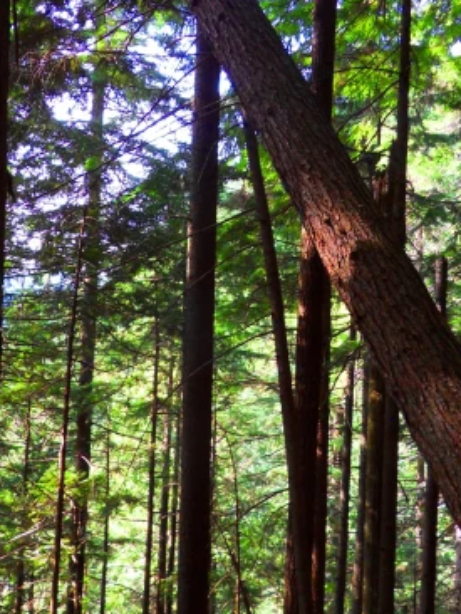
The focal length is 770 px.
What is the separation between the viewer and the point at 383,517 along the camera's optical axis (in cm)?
820

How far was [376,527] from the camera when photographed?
28.5 feet

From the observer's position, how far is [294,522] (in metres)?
6.47

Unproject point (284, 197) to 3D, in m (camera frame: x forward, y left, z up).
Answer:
(9.87, -0.65, 1.37)

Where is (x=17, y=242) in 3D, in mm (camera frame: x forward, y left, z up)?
(10566, 2974, 899)

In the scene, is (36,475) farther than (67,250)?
Yes

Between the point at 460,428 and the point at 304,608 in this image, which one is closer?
the point at 460,428

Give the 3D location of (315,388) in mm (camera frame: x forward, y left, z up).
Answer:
(7434, -802, -780)

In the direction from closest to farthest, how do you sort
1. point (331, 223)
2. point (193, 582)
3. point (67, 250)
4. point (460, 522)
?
point (460, 522) → point (331, 223) → point (193, 582) → point (67, 250)

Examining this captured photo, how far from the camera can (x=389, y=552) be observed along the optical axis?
8.29m

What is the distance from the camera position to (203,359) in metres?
8.62

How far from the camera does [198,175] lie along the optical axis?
28.6ft

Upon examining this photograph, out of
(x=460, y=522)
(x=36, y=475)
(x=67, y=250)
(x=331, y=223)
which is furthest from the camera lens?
(x=36, y=475)

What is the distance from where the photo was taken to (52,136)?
10485 millimetres

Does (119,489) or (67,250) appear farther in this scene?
(119,489)

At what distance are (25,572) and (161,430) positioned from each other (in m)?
5.15

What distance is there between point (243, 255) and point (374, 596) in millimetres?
4333

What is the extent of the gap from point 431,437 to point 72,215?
286 inches

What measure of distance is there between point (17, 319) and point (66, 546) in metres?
3.21

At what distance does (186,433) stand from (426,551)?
3.71m

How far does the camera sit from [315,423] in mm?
7392

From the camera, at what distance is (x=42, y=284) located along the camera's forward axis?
1141cm

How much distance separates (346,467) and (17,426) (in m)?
6.00
